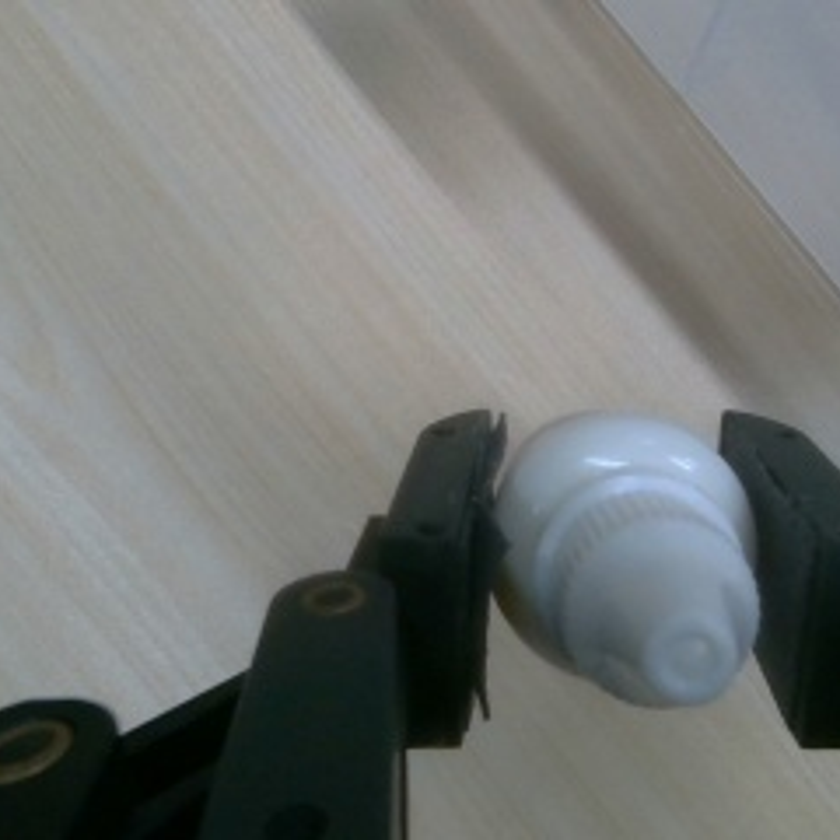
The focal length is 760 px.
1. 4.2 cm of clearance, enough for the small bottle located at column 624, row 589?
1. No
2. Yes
2.
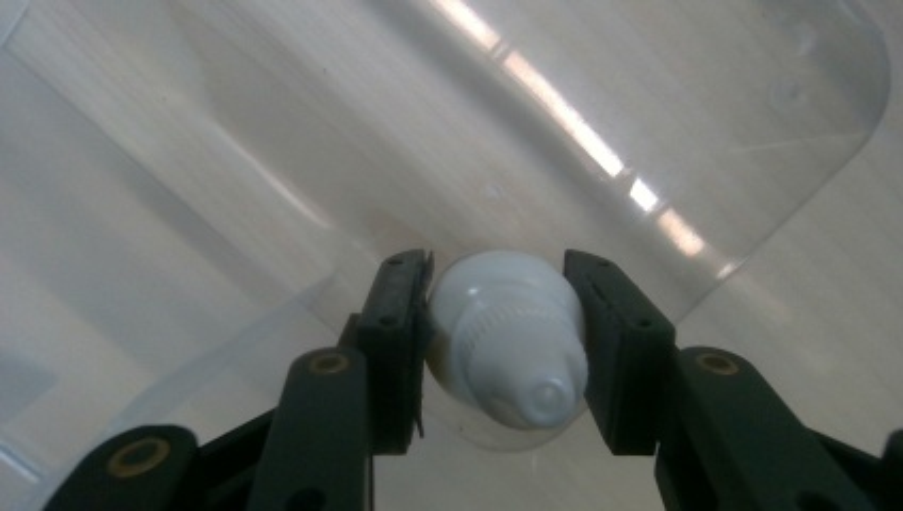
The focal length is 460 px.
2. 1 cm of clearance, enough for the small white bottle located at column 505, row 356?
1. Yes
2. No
2.
